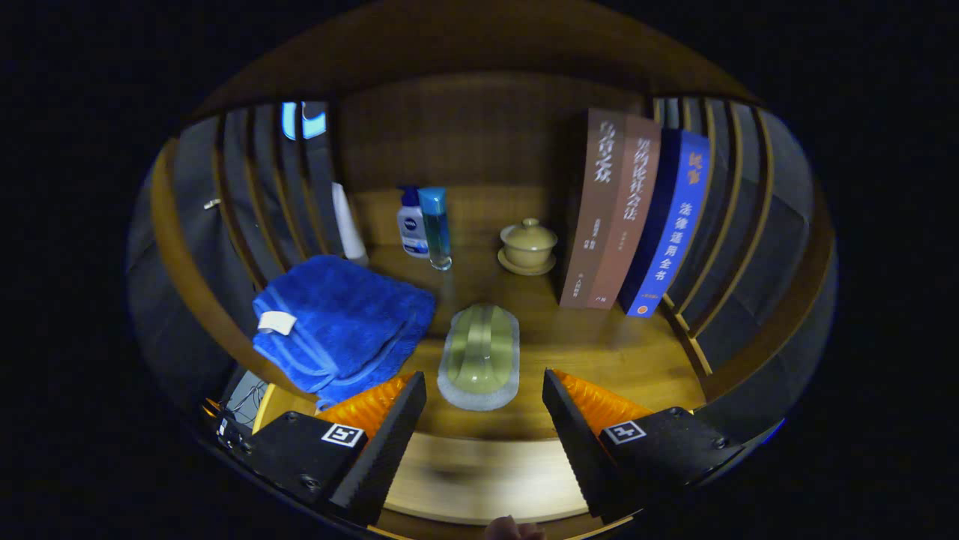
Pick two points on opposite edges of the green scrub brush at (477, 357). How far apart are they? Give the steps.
True size ≈ 7.0 cm
Edges: (441, 357), (519, 357)
Apparent size = 519 - 441 = 78 px
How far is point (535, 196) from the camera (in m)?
0.360
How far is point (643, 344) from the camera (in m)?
0.236
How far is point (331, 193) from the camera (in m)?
0.327
